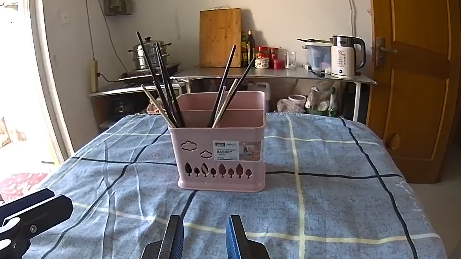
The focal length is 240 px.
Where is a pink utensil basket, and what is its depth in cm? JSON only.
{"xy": [222, 158], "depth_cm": 36.9}
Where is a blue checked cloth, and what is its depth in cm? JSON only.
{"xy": [327, 218], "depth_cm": 29.5}
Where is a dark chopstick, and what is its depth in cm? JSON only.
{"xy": [214, 112], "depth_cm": 34.4}
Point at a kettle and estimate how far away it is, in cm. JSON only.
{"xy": [344, 64], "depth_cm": 105.7}
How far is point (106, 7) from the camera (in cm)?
151.8
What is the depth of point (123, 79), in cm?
145.5
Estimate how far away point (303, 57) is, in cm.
148.8
